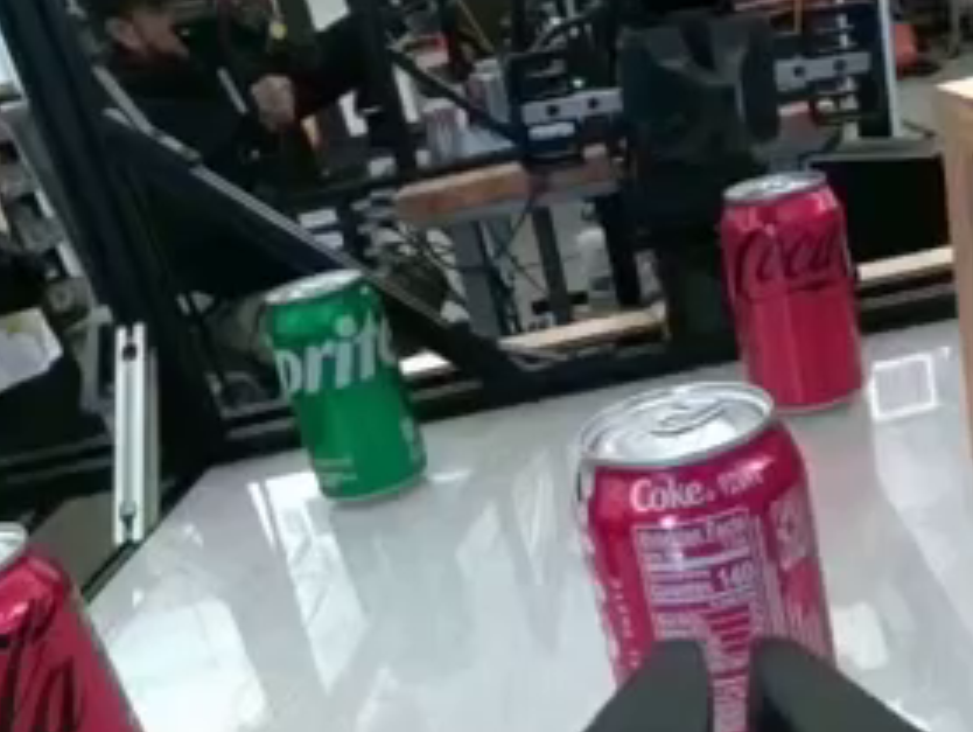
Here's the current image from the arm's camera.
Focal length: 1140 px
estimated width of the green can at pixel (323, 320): 2.5 inches
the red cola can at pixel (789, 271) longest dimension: 4.9 inches
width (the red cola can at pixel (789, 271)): 2.7 inches
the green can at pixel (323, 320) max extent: 5.0 inches
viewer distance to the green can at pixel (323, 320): 24.4 inches
